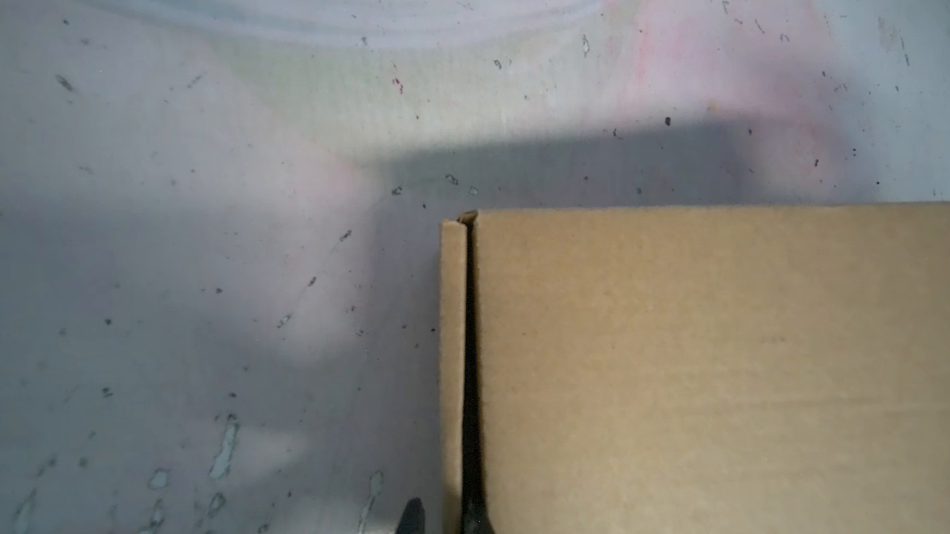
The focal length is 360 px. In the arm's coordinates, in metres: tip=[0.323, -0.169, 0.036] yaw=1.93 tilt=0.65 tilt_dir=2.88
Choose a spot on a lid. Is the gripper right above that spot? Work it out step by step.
Lid: at (719, 400)
Going straight down, the gripper lands at: (402, 474)
Gap right in the image ≈ 0.084 m
Gap up in the image ≈ 0.024 m
Image right, in the arm's axes = (cos(yaw), sin(yaw)) = (cos(1.93), sin(1.93)) = (-0.352, 0.936)
Image up, in the arm's axes = (-sin(yaw), cos(yaw)) = (-0.936, -0.352)
Move = gap right × image right + gap up × image up = 0.084 × (-0.352, 0.936) + 0.024 × (-0.936, -0.352) = (-0.052, 0.070) m
Goal = tip + move = (0.323, -0.169) + (-0.052, 0.070) = (0.271, -0.099) m
Distance to move = √((-0.052)² + 0.070²) = 0.087 m
Lined up (within 0.02 m)? 0.087 ≥ 0.02, so no
